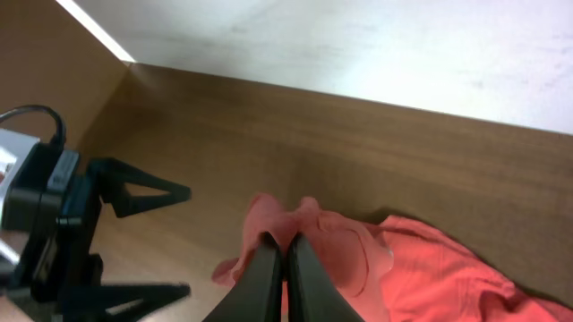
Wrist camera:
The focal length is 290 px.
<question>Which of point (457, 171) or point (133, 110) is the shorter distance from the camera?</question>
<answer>point (457, 171)</answer>
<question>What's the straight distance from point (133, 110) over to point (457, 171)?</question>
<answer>85.6 centimeters</answer>
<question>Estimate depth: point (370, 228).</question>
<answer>52.2 centimeters</answer>
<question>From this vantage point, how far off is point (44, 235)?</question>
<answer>18.5 centimeters</answer>
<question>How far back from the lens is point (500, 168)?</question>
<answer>50.7 centimeters</answer>
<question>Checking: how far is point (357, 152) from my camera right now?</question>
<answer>59.9 centimeters</answer>
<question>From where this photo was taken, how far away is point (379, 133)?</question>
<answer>60.2 centimeters</answer>
